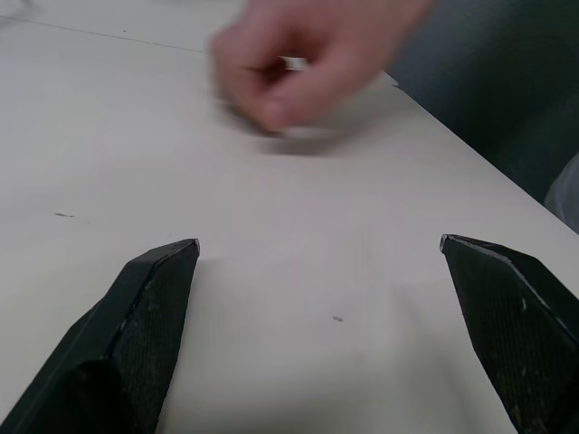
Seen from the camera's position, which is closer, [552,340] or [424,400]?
[552,340]

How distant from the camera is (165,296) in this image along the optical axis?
0.077 metres

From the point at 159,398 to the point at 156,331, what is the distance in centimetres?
1.4

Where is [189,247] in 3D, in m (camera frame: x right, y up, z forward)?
(-0.025, -0.008, 0.092)

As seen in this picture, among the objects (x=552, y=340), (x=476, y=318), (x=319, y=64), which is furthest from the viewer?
(x=319, y=64)

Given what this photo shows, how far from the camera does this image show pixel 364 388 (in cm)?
9.9

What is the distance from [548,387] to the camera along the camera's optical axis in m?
0.061

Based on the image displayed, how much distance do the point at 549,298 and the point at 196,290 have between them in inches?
3.37

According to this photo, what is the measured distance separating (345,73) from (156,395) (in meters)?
0.145

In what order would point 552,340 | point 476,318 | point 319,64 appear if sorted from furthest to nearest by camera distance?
point 319,64, point 476,318, point 552,340

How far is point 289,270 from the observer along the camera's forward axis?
12.4 cm

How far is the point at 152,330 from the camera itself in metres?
0.070

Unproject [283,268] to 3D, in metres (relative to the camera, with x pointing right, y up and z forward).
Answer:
(0.000, -0.018, 0.124)

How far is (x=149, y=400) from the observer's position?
6.9 centimetres

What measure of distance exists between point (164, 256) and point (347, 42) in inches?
5.04

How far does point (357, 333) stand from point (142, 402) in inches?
2.69

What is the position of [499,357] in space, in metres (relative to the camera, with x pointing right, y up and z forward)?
(0.045, -0.030, 0.074)

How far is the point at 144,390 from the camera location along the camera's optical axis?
2.62 inches

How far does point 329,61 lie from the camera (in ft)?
0.523

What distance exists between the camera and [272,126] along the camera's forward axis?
0.169 metres

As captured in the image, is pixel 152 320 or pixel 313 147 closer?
pixel 152 320

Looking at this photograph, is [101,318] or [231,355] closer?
[101,318]

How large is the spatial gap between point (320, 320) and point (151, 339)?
0.189ft
